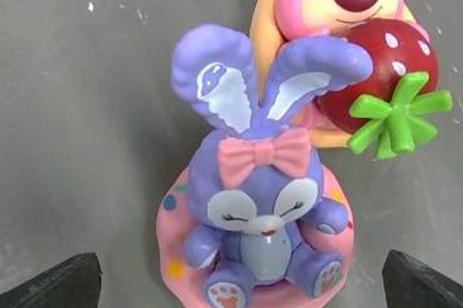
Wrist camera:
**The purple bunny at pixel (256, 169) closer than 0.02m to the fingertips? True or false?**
False

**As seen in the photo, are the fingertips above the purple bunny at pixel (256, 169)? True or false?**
False

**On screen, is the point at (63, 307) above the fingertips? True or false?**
False

